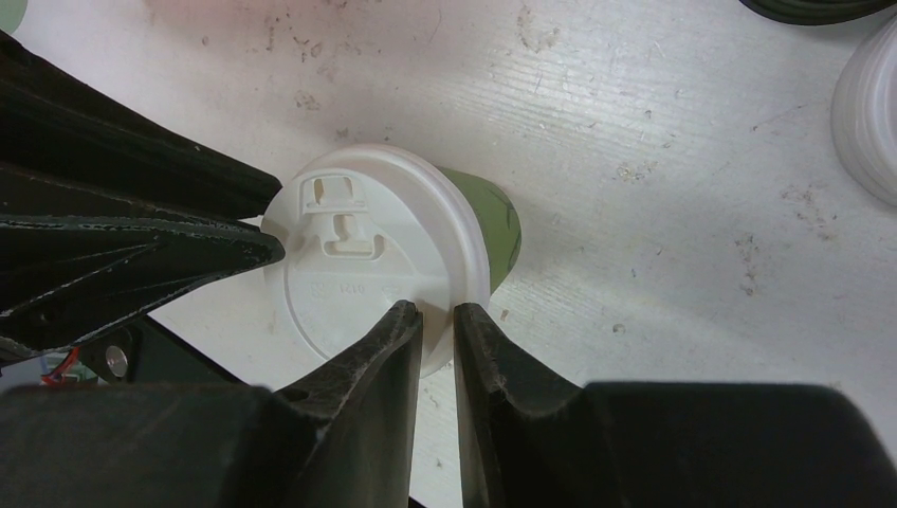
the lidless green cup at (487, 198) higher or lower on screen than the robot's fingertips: Higher.
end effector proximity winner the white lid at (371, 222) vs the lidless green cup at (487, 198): The white lid.
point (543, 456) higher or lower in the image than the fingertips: Lower.
